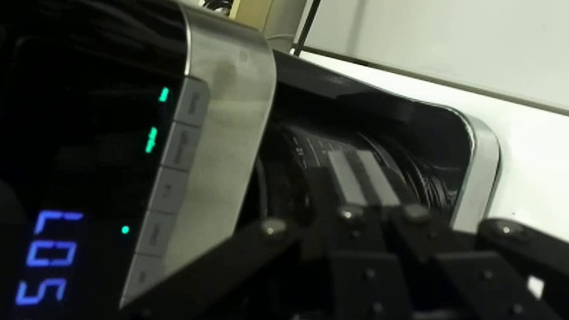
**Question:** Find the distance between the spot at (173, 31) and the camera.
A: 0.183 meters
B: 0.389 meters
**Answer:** A

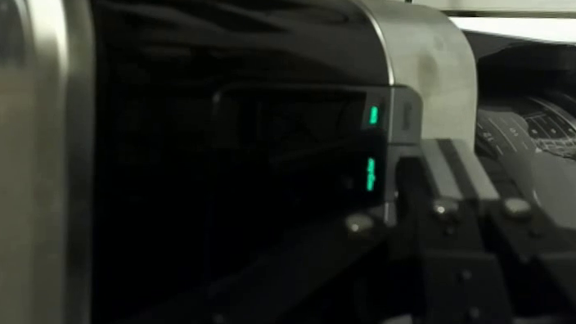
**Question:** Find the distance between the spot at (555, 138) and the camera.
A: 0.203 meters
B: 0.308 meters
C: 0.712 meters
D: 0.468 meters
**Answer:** B

